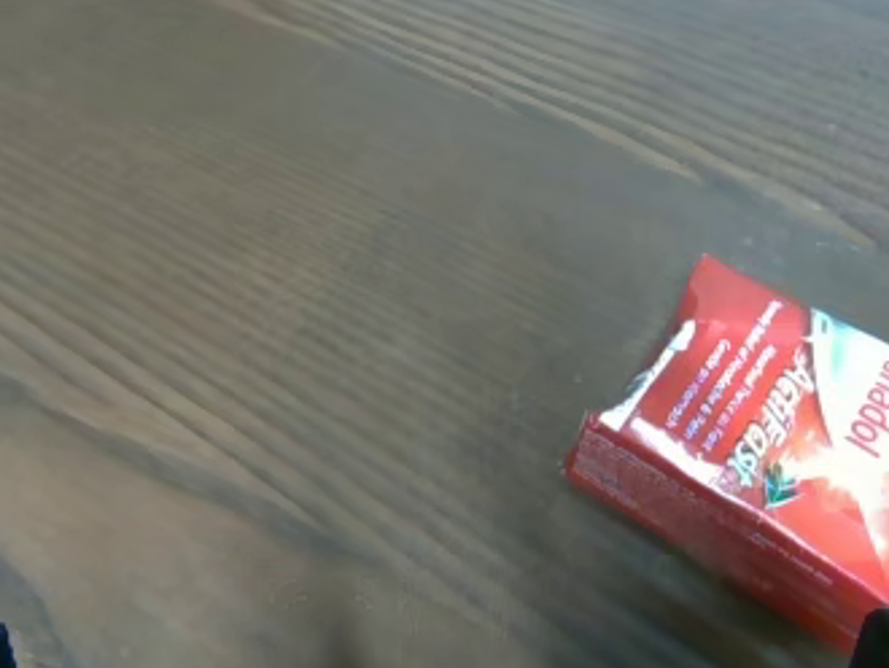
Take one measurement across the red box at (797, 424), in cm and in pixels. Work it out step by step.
Physical span ≈ 6.9 cm
Edges: (723, 576), (845, 327)
Span in pixels = √((845 - 723)² + (576 - 327)²) = 277 px
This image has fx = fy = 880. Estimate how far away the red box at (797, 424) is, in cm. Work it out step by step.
Distance = focal length · physical span / span in pixels = 880 · 6.9 / 277 = 21.9 cm
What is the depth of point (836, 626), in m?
0.200
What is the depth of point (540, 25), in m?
0.367
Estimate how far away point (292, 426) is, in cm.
24.6
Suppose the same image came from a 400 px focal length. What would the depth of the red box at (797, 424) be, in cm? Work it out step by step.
Distance = focal length · physical span / span in pixels = 400 · 6.9 / 277 = 10.0 cm
